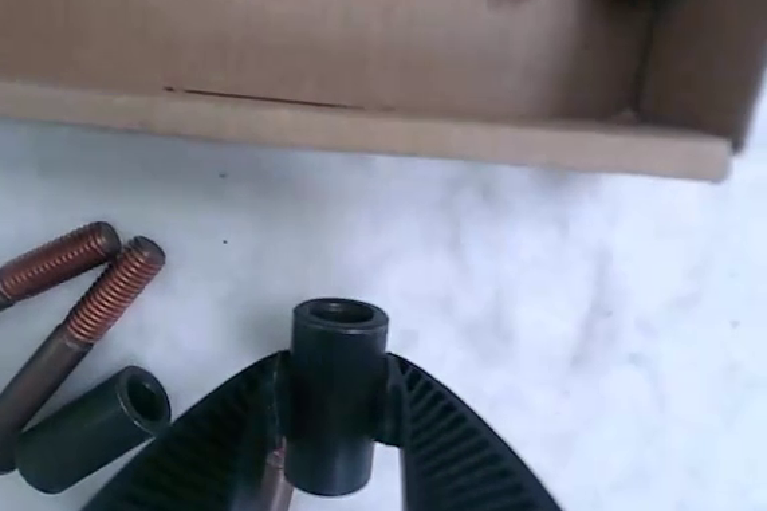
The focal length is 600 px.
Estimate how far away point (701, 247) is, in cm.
13.1
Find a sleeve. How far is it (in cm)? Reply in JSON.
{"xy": [339, 427], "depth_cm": 12.0}
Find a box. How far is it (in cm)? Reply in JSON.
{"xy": [311, 126], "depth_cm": 9.0}
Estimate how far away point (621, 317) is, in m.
0.137
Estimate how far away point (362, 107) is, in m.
0.128
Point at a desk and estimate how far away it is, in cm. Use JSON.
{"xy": [554, 299], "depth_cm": 13.7}
